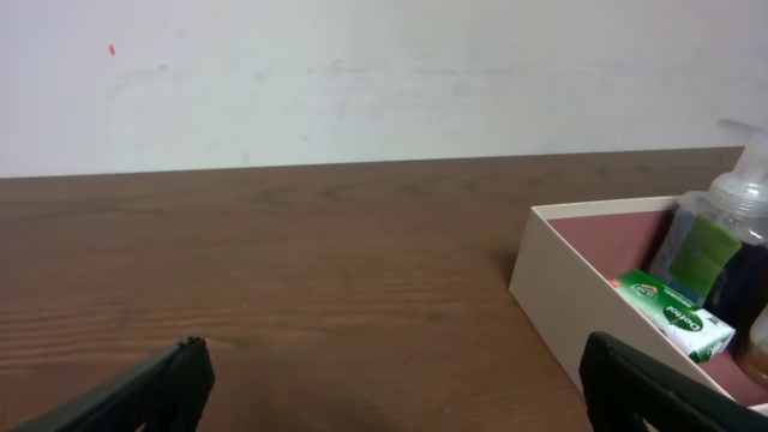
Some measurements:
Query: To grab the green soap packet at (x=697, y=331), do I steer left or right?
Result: right
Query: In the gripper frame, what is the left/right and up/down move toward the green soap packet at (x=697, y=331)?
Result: 9.0 in to the right, then 5.1 in down
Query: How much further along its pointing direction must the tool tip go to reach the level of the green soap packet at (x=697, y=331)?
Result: 5.8 in
